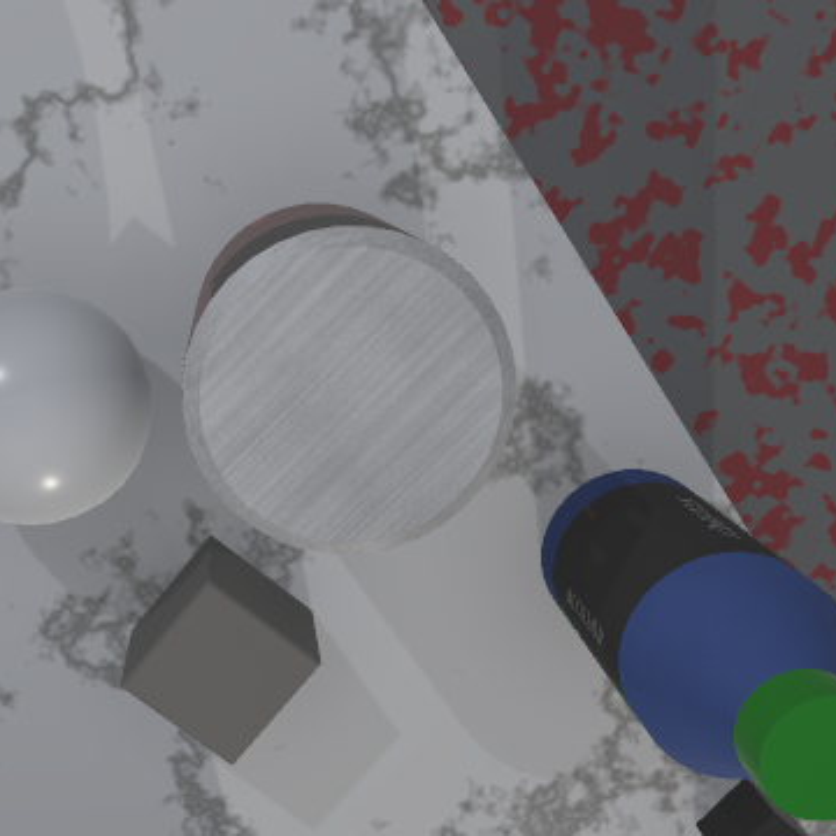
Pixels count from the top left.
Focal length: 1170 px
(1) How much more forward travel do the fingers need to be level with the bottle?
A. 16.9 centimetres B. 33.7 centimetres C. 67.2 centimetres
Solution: A
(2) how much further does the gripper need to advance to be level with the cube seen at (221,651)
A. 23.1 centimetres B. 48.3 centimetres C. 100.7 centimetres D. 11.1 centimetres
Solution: A
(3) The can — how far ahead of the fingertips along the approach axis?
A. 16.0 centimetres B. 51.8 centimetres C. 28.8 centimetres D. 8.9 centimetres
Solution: A
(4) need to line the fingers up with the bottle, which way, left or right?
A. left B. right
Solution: B
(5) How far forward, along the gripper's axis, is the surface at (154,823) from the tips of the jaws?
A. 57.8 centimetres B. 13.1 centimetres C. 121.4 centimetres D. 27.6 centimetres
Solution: D
